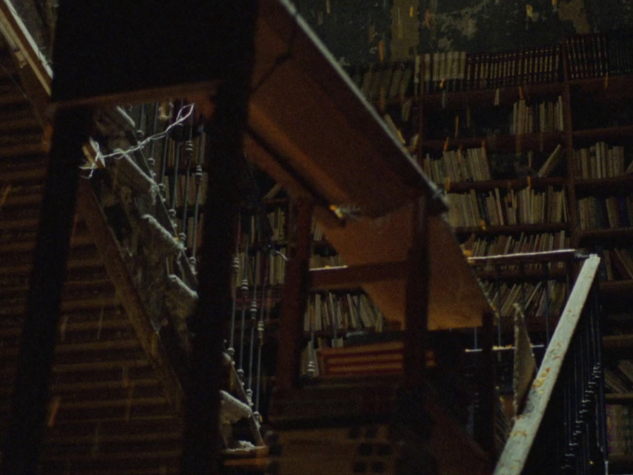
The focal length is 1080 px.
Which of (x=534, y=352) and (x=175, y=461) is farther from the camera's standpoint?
(x=534, y=352)

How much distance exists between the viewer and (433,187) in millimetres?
2586

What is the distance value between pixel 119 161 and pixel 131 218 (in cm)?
22

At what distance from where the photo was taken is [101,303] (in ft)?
13.3

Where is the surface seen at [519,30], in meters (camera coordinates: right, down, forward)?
(1.39, -1.42, 7.33)

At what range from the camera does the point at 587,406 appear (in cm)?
400

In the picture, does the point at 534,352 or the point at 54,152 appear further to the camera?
the point at 534,352

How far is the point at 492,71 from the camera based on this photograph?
6.88 meters

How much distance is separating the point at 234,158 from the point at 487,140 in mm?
5025

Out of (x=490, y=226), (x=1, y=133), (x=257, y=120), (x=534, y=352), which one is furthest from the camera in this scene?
(x=490, y=226)

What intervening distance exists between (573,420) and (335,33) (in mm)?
4650

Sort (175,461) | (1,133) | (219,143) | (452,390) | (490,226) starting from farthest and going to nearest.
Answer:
(490,226), (175,461), (1,133), (452,390), (219,143)

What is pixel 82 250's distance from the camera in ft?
12.9

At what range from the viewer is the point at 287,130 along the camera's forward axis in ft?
7.74

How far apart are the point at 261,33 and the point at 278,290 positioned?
4.84 meters

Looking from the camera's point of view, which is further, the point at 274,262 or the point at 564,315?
the point at 274,262

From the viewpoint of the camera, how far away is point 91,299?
4052 millimetres

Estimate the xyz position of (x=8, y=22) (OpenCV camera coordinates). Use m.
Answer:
(-0.98, -0.69, 3.43)

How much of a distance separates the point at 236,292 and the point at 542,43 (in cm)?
265

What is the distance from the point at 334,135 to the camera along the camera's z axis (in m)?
2.37

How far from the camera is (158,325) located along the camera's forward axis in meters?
3.95

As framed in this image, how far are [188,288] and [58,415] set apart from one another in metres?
0.88

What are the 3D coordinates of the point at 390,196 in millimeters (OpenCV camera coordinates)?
(184, -103, 2668)
